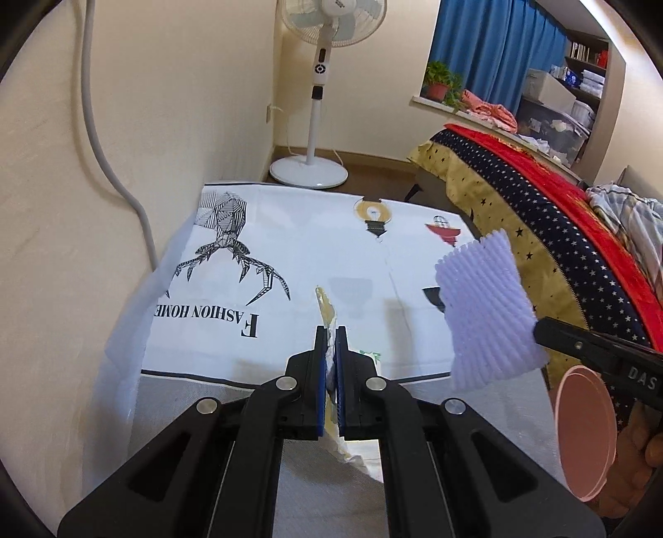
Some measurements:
**Question:** Depth to the spot at pixel column 434, row 145, please.
A. 18.8 inches
B. 36.3 inches
C. 9.8 inches
**Answer:** B

**Question:** Depth to the spot at pixel column 528, row 357, please.
A. 5.4 inches
B. 7.8 inches
**Answer:** A

**Question:** Depth to the spot at pixel column 480, row 195, please.
A. 14.9 inches
B. 26.1 inches
**Answer:** B

**Question:** Depth to the spot at pixel column 345, row 365, please.
A. 3.5 inches
B. 5.9 inches
C. 16.5 inches
D. 9.9 inches
**Answer:** A

**Question:** Depth to the spot at pixel column 271, row 170, please.
A. 45.6 inches
B. 90.0 inches
**Answer:** A

**Question:** Depth to the spot at pixel column 210, row 289, please.
A. 5.0 inches
B. 10.6 inches
**Answer:** B

